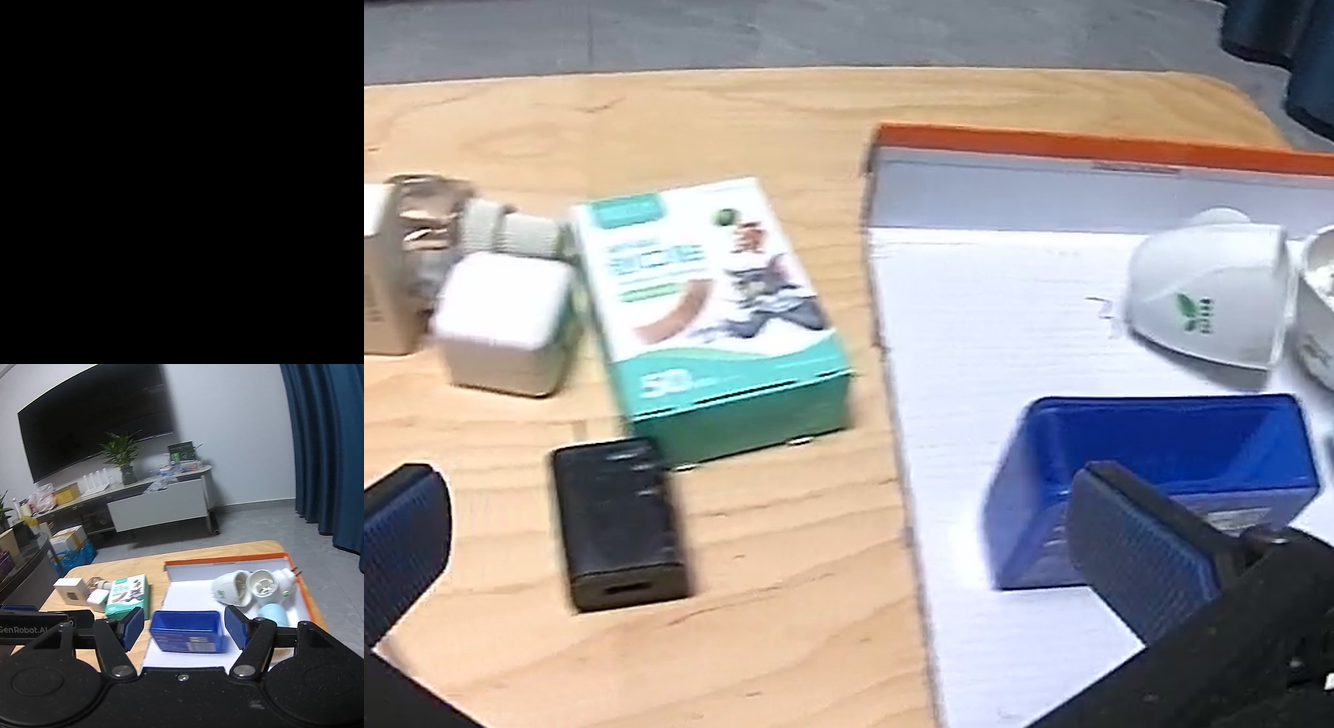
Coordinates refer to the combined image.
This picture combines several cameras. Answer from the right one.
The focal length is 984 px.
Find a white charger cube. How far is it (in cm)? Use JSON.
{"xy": [506, 326], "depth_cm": 29.8}
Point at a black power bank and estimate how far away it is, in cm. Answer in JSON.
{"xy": [624, 523], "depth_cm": 25.6}
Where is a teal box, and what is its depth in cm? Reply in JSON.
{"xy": [716, 326], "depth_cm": 29.6}
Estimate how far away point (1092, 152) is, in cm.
35.8
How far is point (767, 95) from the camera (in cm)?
45.0
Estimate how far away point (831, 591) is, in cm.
26.5
